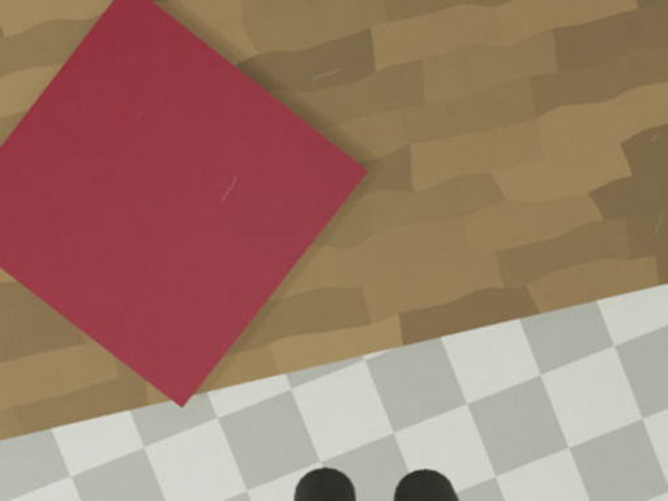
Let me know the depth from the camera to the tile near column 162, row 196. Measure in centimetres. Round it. approximately 20 centimeters
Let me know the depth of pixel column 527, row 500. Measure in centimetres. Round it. approximately 21 centimeters
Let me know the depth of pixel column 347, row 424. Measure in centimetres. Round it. approximately 21 centimeters
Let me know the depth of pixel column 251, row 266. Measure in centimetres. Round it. approximately 20 centimeters
